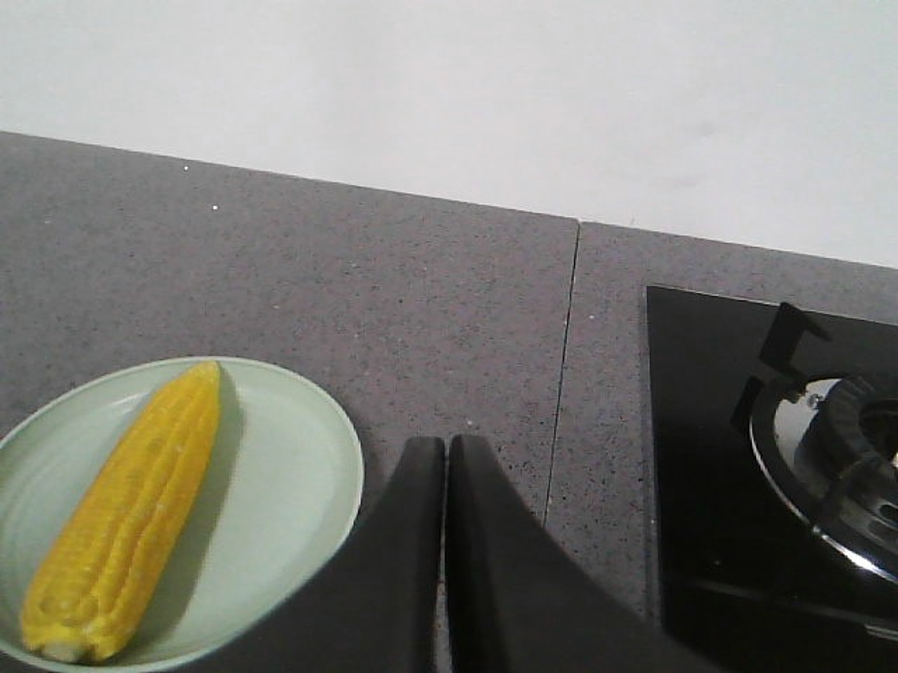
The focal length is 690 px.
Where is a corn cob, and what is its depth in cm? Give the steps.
Location: (91, 588)
Opposite edges: (89, 490), (179, 533)
Size in the image = √((179 - 89)² + (533 - 490)²) = 100 px
Physical size ≈ 4.5 cm
Depth = focal length · physical size / size in the image = 690 · 4.5 / 100 = 31.1 cm
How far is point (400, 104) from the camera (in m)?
0.640
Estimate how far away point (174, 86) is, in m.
0.675
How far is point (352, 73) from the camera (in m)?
0.632
